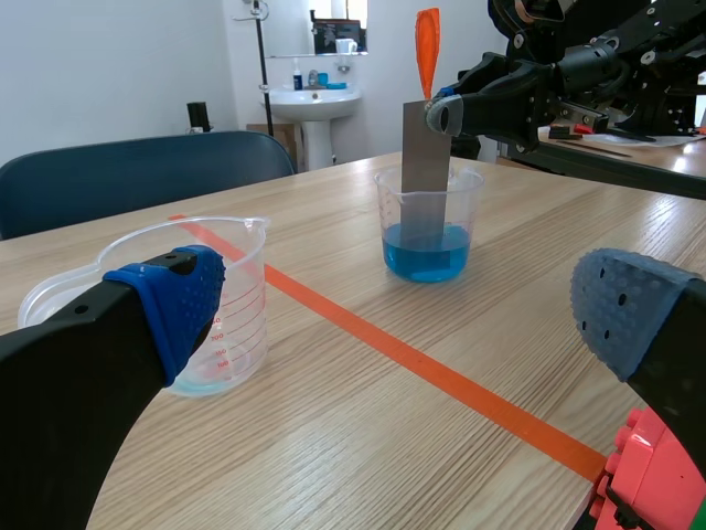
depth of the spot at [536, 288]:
37.2 cm.
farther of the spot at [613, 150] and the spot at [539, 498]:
The spot at [613, 150].
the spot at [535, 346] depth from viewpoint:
29.9 cm.
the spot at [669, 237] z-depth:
46.6 cm.
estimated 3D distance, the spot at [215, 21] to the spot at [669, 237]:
257.3 cm.
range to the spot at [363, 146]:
269.3 cm.
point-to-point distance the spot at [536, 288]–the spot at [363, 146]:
245.7 cm.
